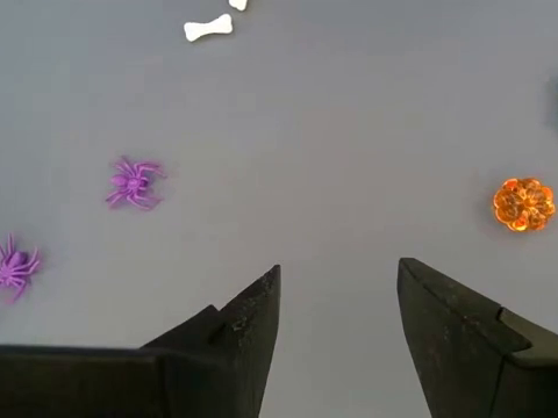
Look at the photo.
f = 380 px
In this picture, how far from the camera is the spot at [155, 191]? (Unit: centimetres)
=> The spot at [155, 191] sits about 19.0 centimetres away.
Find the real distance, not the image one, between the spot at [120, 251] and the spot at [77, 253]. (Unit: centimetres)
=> About 2.3 centimetres.
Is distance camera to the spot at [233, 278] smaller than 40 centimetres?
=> Yes
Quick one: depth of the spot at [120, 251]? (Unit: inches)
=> That's 7.4 inches.
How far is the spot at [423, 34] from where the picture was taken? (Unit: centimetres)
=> Estimated at 18.2 centimetres.
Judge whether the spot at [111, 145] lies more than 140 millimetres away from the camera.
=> Yes
